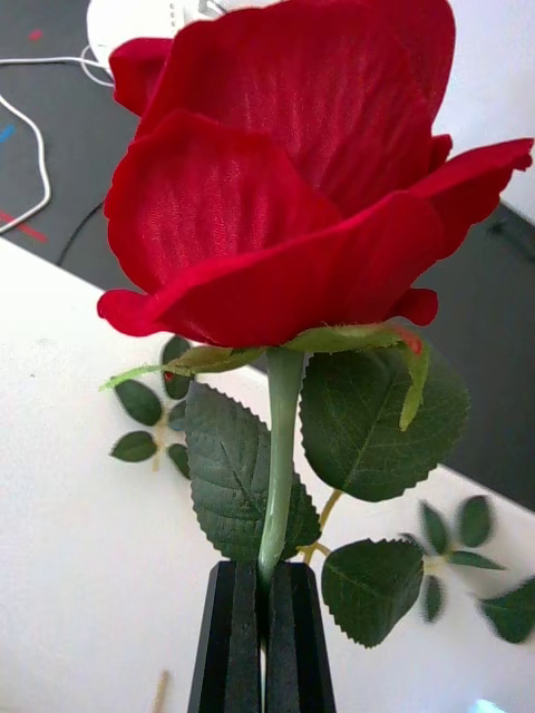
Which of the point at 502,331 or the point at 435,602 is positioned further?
the point at 502,331

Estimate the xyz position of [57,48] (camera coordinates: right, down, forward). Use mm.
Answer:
(-664, -988, 1381)

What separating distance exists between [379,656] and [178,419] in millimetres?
304

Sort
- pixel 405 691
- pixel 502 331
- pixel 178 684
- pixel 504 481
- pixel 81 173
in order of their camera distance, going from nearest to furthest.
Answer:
pixel 178 684 < pixel 405 691 < pixel 81 173 < pixel 504 481 < pixel 502 331

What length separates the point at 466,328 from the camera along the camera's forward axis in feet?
5.203

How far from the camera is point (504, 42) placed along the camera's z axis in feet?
4.567

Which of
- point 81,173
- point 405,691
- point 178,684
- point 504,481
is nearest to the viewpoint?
point 178,684

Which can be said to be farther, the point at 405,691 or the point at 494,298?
the point at 494,298

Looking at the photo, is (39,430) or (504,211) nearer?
(39,430)

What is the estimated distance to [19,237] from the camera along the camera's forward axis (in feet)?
3.755

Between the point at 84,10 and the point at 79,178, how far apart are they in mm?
694

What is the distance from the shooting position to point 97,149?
131.2 cm

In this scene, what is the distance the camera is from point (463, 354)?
154.0cm

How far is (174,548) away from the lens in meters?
0.394

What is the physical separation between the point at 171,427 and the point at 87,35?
1.605 m

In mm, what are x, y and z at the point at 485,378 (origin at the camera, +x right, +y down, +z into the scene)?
(780, 76, 1542)

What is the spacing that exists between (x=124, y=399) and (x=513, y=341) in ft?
5.364

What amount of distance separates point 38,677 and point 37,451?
0.174 metres

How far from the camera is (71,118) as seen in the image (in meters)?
1.315

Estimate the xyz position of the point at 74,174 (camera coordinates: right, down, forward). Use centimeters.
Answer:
(-55.3, -52.9, 125.6)

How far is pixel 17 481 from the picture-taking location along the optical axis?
37.0 cm

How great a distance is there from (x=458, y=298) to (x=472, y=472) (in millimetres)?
635

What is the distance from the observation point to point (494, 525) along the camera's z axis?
511 millimetres
